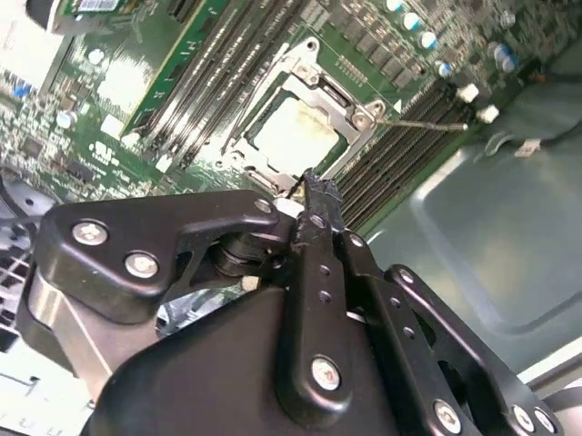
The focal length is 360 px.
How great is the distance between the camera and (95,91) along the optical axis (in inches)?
8.52

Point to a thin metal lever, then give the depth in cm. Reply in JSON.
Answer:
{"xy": [426, 123], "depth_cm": 23.0}

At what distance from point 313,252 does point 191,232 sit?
32 millimetres

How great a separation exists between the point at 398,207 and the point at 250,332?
21.3 cm

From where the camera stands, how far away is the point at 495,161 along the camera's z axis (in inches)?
8.52

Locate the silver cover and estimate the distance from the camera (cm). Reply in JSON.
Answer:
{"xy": [319, 87], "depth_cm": 21.5}

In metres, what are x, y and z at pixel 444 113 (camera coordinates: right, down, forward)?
(0.098, -0.065, 0.227)

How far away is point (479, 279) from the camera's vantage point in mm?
178

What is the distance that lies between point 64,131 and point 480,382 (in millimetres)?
255

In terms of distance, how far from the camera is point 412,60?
0.211 metres

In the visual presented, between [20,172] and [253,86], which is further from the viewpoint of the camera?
[20,172]

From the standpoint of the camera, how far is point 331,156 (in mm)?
236

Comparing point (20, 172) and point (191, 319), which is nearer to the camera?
point (20, 172)

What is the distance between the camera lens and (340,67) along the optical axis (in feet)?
0.697

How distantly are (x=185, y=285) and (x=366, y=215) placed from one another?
0.190 meters

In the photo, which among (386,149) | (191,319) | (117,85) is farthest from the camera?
(191,319)

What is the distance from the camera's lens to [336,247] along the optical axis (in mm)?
132

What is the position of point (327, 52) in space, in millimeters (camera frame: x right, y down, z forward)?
(22, -95, 208)

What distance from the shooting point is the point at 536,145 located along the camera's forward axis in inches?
7.61
